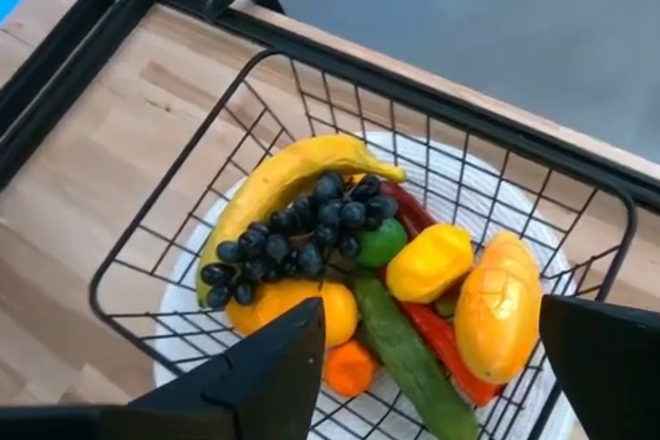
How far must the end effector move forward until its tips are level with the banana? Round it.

~0.24 meters

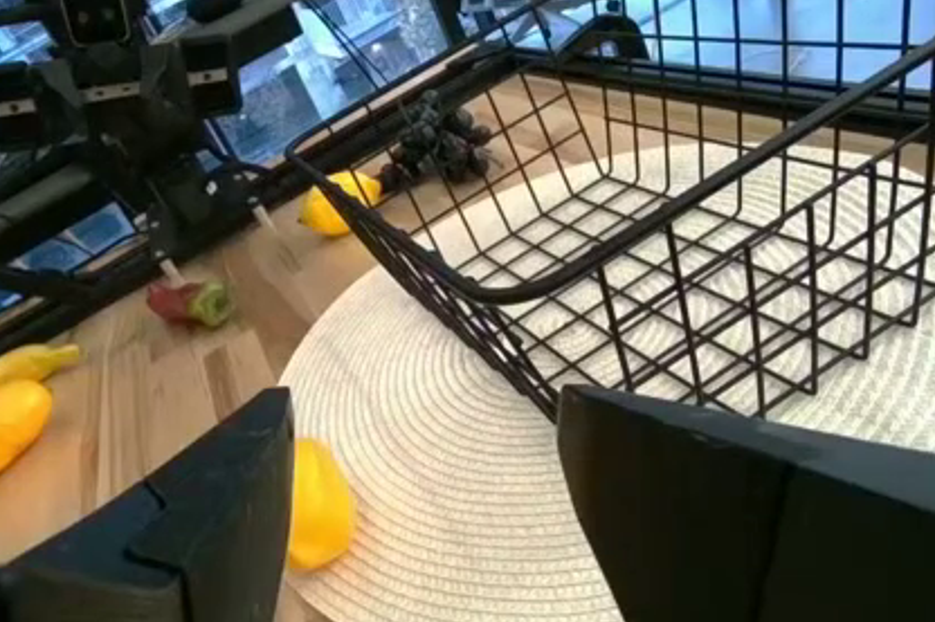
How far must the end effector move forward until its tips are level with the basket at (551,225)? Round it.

~0.38 meters

